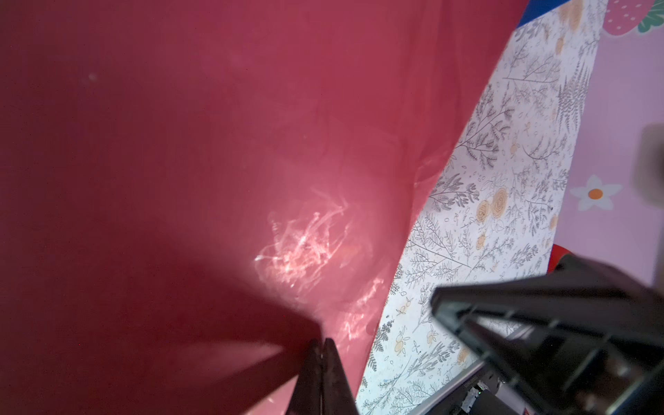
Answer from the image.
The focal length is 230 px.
The distance from the camera to the point at 93,70 comes out to 1.8 inches.
The distance from the camera to the paper at 305,248 comes out to 3.1 inches.
The distance from the camera to the point at 464,156 comes out to 9.9 inches.
